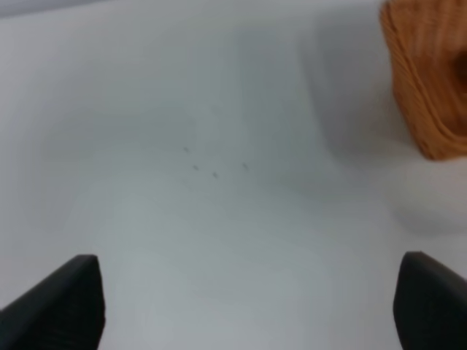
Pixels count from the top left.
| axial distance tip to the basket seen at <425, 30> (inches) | 14.6 |
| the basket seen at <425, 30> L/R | right |
